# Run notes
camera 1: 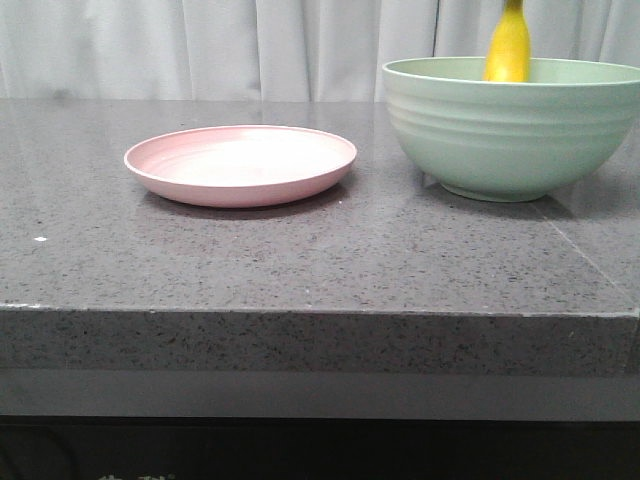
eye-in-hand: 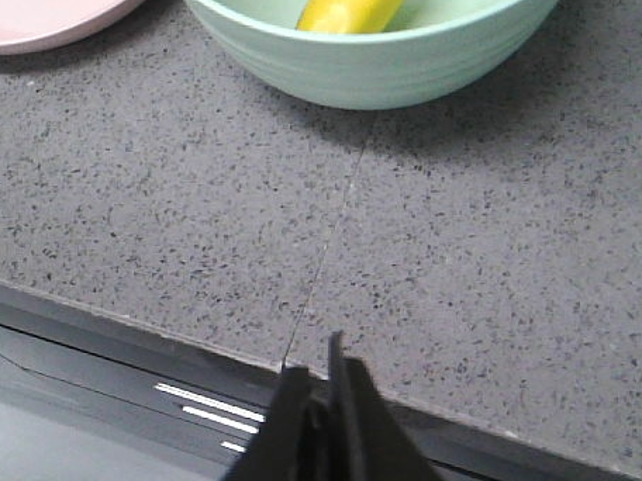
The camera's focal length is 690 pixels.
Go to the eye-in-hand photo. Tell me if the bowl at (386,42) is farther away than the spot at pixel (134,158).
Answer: no
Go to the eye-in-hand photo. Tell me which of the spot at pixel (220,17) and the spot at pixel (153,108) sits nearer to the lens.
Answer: The spot at pixel (220,17) is the nearer one.
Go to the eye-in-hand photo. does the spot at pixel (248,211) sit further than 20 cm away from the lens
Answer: yes
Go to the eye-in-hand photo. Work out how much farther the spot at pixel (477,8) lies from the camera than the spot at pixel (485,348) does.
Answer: Just about 6.8 cm.
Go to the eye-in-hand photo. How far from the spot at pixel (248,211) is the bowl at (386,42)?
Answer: Close to 11.8 cm.
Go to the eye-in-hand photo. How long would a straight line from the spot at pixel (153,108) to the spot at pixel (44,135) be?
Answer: It's about 5.8 cm.
